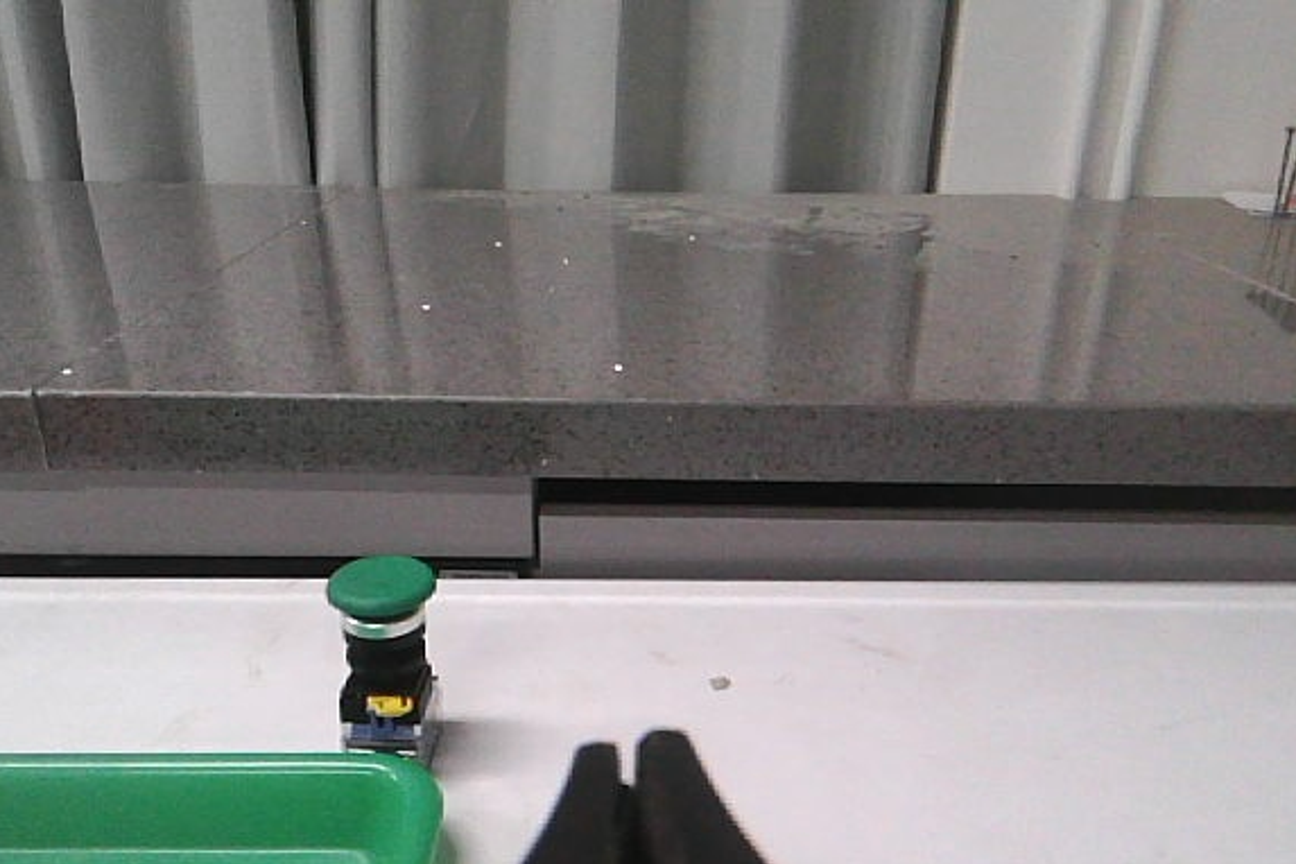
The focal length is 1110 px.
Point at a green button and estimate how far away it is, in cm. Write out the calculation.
Pixel: (369, 589)
Opposite edges: (329, 588), (433, 588)
Span in pixels = 433 - 329 = 104 px
Real span ~ 3.6 cm
Distance from the camera = focal length * real span / span in pixels = 1110 * 3.6 / 104 = 38.4 cm
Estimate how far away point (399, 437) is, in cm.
52.2
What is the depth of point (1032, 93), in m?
1.04
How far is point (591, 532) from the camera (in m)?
0.56
